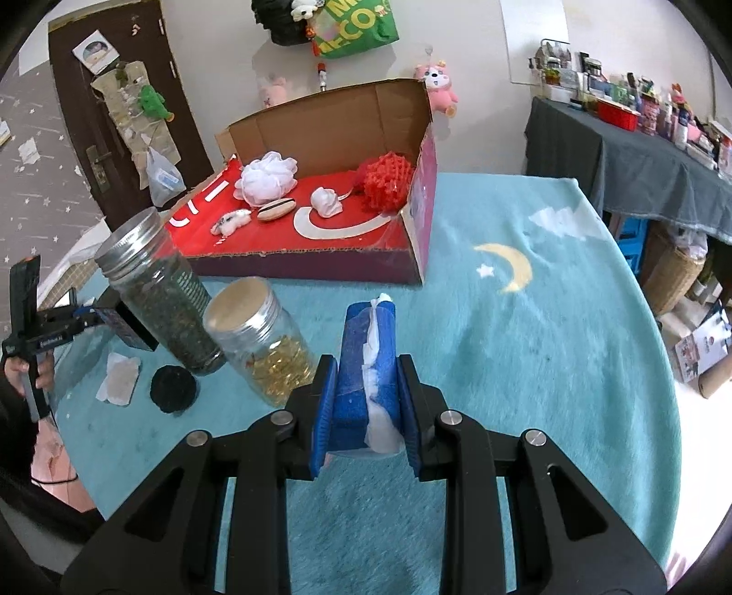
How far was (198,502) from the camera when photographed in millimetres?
43

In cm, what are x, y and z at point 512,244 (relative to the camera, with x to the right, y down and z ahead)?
(13.9, -4.4, 23.5)

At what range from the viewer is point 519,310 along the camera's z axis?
183mm

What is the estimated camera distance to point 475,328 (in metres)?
0.181

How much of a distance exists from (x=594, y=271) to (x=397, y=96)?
1.067 ft

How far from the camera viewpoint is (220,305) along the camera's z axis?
130 millimetres

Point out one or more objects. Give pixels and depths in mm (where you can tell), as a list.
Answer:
- blue sponge (357, 361): 114 mm
- white tissue (118, 377)
- black pom-pom (174, 389): 158 mm

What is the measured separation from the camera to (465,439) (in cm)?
6.6

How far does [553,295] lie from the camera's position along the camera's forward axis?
18.3 centimetres

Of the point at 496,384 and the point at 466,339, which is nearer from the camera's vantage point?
the point at 496,384

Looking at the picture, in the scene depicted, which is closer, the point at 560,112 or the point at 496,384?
the point at 496,384

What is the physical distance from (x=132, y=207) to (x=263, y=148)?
1.201 metres

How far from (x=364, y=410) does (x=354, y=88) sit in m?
0.404

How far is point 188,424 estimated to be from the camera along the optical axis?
16.5cm

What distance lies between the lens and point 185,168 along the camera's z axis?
134.1 cm

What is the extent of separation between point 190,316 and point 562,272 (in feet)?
0.964

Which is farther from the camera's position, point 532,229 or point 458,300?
point 532,229

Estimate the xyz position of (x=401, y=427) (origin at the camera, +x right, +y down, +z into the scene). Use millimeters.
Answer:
(14, 49, 93)
